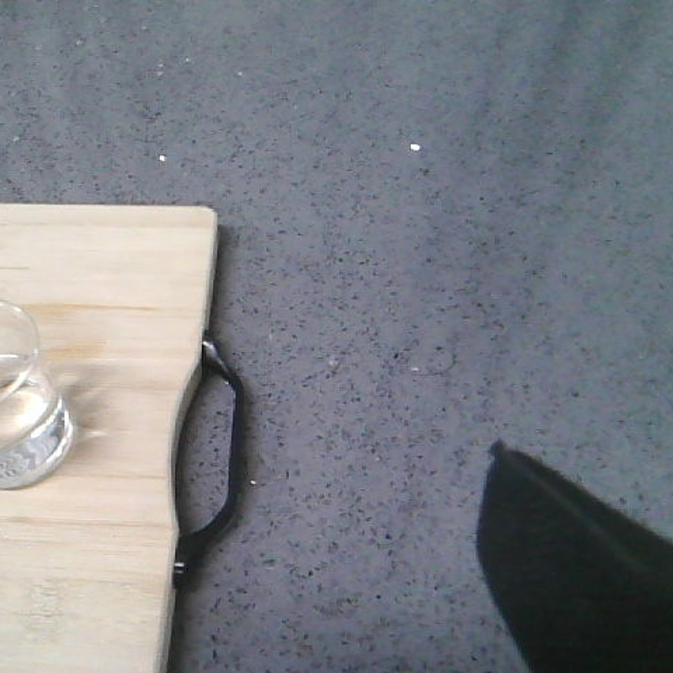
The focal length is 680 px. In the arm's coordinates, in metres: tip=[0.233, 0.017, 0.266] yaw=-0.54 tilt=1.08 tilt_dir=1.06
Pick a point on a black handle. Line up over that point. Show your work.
Black handle: pixel (194, 546)
Going straight down, the gripper lands: below the image
Gap right in the image ~ -0.027 m
Gap up in the image ~ 0.054 m
Image right, in the arm's axes = (cos(yaw), sin(yaw)) = (cos(-0.54), sin(-0.54)) = (0.858, -0.514)
Image up, in the arm's axes = (-sin(yaw), cos(yaw)) = (0.514, 0.858)
Move = gap right * image right + gap up * image up = -0.027 * (0.858, -0.514) + 0.054 * (0.514, 0.858) = (0.005, 0.060) m
Target = tip + move = (0.233, 0.017) + (0.005, 0.060) = (0.238, 0.077) m
Length of the move = sqrt(0.005**2 + 0.060**2) = 0.060 m
Lined up already (within 0.02 m)? 0.060 >= 0.02, so no
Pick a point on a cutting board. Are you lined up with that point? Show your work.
Cutting board: pixel (112, 279)
Going straight down, the gripper lands: below the image
Gap right in the image ~ -0.067 m
Gap up in the image ~ 0.185 m
Image right, in the arm's axes = (cos(yaw), sin(yaw)) = (cos(-0.54), sin(-0.54)) = (0.858, -0.514)
Image up, in the arm's axes = (-sin(yaw), cos(yaw)) = (0.514, 0.858)
Move = gap right * image right + gap up * image up = -0.067 * (0.858, -0.514) + 0.185 * (0.514, 0.858) = (0.038, 0.193) m
Target = tip + move = (0.233, 0.017) + (0.038, 0.193) = (0.271, 0.210) m
Length of the move = sqrt(0.038**2 + 0.193**2) = 0.197 m
Lined up (within 0.02 m)? 0.197 >= 0.02, so no
